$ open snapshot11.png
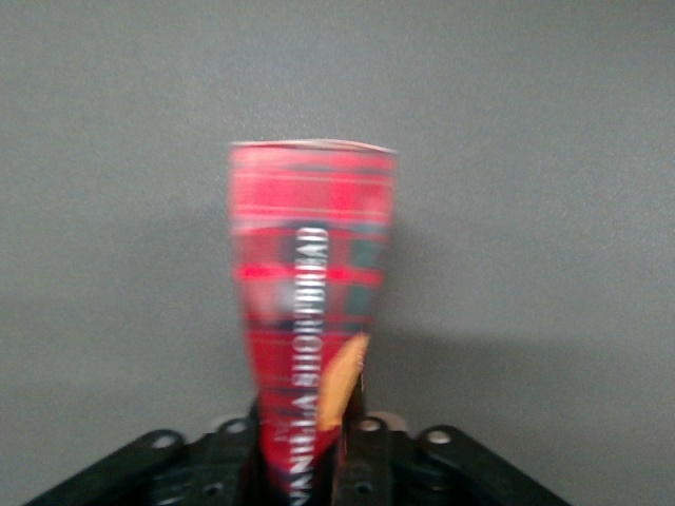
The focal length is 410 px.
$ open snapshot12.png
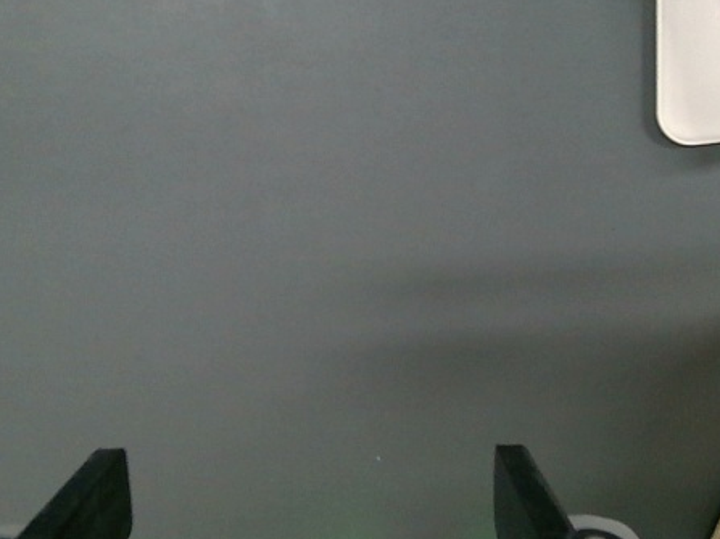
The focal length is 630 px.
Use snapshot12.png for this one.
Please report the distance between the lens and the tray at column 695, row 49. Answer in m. Roughly 0.572 m
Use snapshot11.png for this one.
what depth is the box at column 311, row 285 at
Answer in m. Roughly 0.109 m
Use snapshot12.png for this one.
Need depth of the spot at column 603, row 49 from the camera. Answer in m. Roughly 0.574 m
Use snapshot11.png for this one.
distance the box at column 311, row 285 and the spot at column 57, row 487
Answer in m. Roughly 0.074 m
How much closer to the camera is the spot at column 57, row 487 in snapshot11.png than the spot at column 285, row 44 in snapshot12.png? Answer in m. 0.483 m
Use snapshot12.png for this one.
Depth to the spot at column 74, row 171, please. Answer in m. Roughly 0.610 m
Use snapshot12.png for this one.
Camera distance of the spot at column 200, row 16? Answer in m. Roughly 0.569 m
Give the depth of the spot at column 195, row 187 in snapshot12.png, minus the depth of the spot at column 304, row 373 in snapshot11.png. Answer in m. 0.503 m
